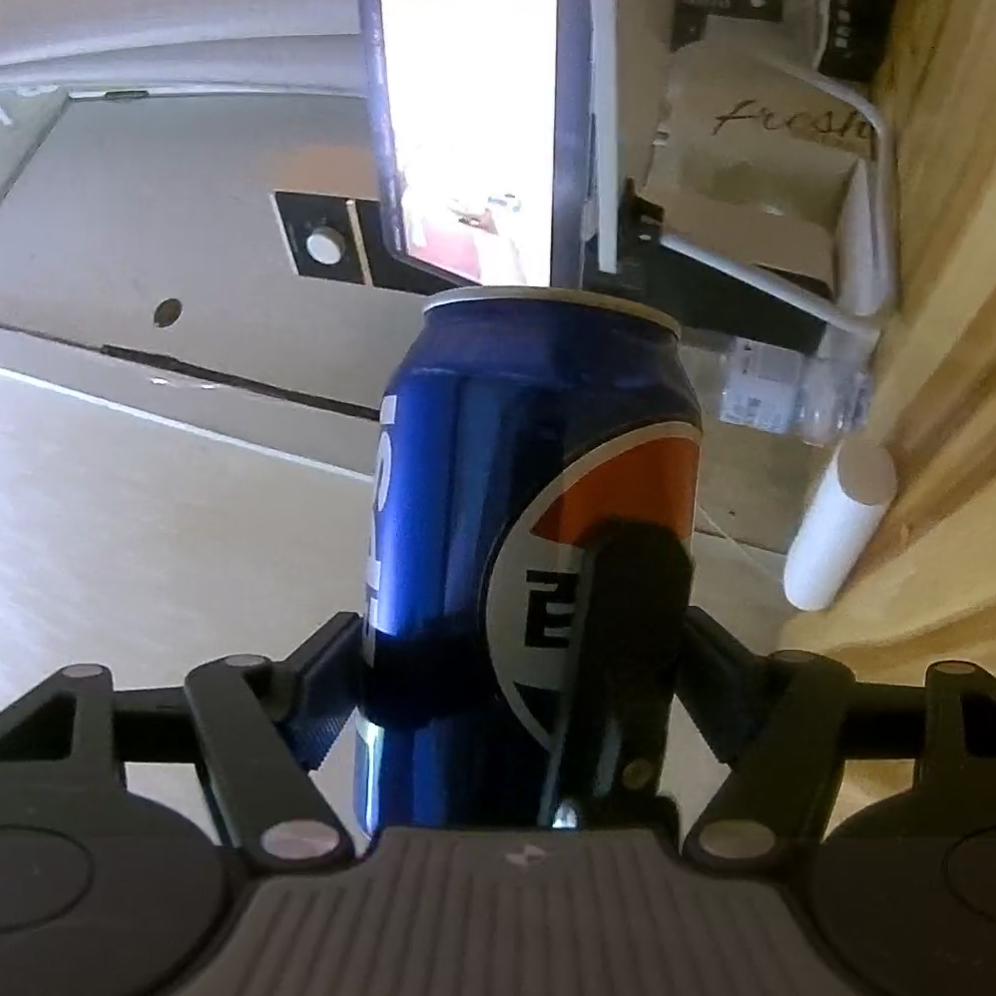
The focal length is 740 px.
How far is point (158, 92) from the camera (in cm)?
108.2
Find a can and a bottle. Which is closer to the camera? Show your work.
Can: pixel (540, 417), depth ≈ 11.0 cm
Bottle: pixel (755, 385), depth ≈ 51.1 cm
Comparison: 11.0 < 51.1
Closer: can
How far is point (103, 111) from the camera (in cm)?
109.6
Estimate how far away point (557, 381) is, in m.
0.11
